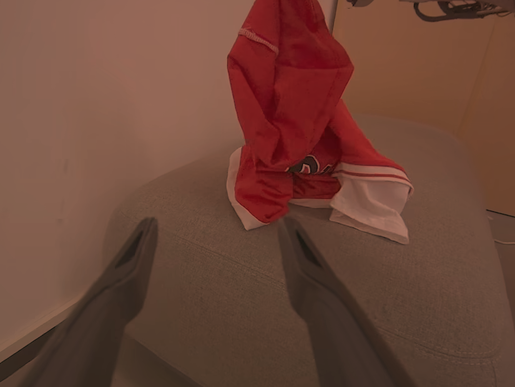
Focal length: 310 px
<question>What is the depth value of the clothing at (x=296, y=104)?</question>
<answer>31.1 centimetres</answer>
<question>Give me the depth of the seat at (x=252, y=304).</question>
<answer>34.5 centimetres</answer>
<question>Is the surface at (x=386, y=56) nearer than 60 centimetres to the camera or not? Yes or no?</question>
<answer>no</answer>
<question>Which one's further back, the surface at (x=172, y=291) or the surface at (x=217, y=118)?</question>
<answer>the surface at (x=217, y=118)</answer>
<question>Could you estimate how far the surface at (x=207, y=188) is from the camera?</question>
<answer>46.7 centimetres</answer>
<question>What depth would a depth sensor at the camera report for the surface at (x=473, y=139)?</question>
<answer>140.9 centimetres</answer>
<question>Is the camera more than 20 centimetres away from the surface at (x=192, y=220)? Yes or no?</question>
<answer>yes</answer>
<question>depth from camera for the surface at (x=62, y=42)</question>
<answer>43.2 centimetres</answer>
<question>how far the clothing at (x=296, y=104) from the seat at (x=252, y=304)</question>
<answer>22.3 centimetres</answer>
